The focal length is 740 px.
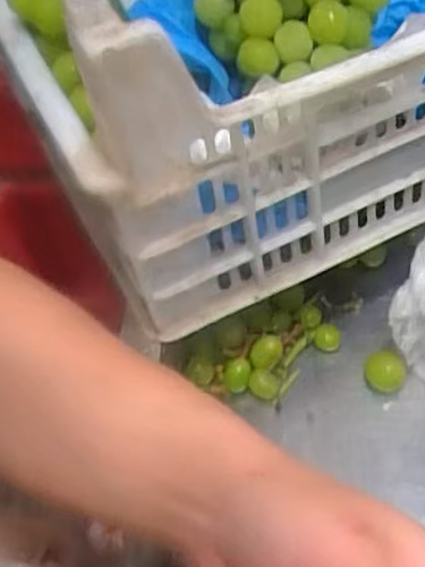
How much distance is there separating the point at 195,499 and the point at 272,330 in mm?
344

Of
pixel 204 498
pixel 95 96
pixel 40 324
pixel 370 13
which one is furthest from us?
pixel 370 13

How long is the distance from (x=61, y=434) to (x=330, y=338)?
32.9cm

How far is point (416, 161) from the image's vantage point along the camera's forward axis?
1.681ft

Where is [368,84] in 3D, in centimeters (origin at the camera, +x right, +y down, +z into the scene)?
(9.7, -12.3, 44.4)

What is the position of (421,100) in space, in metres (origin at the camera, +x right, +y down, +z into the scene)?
(0.139, -0.123, 0.478)

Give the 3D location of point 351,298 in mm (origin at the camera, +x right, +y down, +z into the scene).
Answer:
(117, 13, 611)

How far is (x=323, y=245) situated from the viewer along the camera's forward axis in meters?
0.525

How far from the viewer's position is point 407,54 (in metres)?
0.437

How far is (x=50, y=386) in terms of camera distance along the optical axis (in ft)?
0.993

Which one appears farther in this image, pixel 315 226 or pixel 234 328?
pixel 234 328

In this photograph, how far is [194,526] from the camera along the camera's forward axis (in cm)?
25.5

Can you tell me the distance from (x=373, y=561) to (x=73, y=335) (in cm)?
16.2

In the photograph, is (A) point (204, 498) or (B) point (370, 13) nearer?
(A) point (204, 498)

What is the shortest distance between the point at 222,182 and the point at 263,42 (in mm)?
98

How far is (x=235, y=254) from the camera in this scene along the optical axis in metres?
0.497

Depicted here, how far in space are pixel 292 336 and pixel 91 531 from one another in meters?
0.227

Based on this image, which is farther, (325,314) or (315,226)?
(325,314)

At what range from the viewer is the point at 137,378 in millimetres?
293

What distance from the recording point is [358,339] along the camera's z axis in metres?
0.595

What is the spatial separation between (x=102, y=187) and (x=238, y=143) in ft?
0.273

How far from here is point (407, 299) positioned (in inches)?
19.57

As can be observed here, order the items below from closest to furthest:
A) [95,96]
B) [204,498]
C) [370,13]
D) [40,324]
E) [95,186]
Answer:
1. [204,498]
2. [40,324]
3. [95,96]
4. [95,186]
5. [370,13]
